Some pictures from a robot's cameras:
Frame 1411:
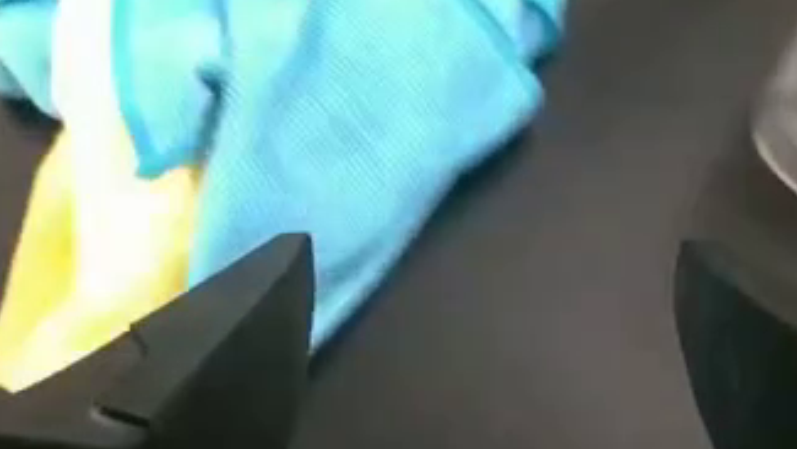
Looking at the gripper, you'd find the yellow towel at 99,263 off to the left in this shot.
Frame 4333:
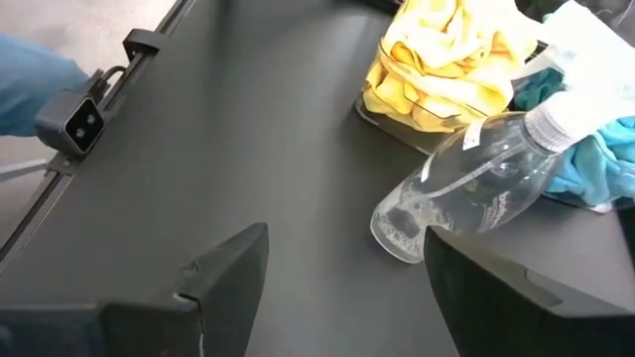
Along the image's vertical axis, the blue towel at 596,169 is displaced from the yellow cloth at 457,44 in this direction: down.
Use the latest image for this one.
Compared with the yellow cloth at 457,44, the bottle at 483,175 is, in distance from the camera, closer.
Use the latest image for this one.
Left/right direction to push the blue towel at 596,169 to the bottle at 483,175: left.
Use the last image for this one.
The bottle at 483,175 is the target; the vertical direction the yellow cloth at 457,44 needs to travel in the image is down.
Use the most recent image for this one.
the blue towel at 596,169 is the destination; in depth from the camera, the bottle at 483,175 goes farther
